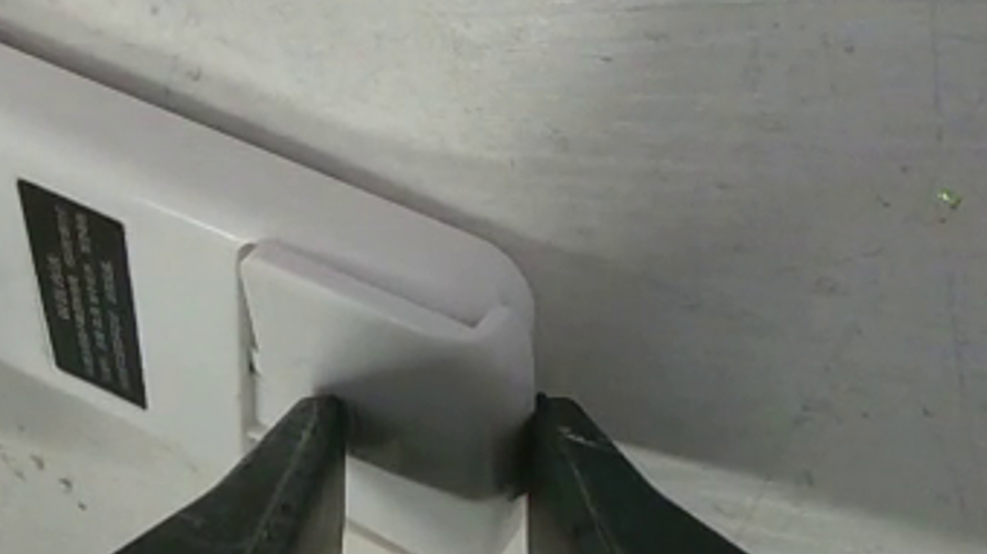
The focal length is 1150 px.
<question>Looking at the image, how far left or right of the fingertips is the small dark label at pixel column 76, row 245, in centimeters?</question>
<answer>4.7 cm to the left.</answer>
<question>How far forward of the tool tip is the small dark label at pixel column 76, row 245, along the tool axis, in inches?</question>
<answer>0.7 in.</answer>
